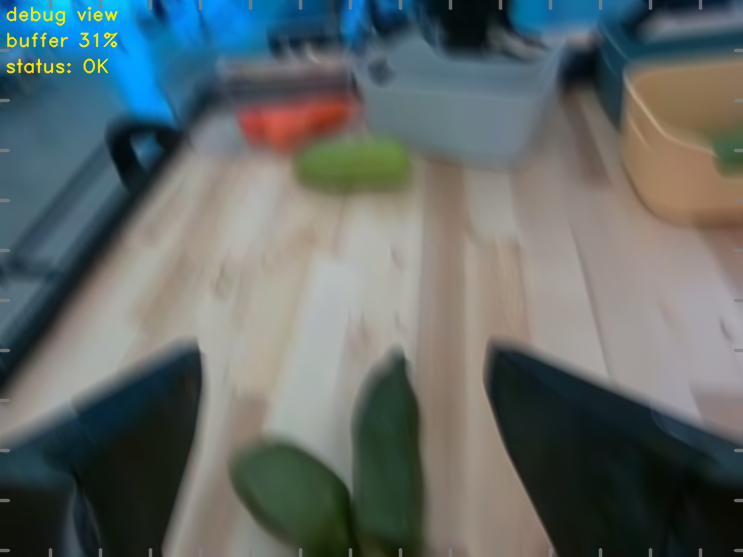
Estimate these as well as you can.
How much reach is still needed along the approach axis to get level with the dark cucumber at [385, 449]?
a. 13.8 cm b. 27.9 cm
a
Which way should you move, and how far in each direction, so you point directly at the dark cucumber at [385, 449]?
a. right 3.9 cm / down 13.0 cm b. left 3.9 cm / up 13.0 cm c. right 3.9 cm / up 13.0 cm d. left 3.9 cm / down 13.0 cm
a
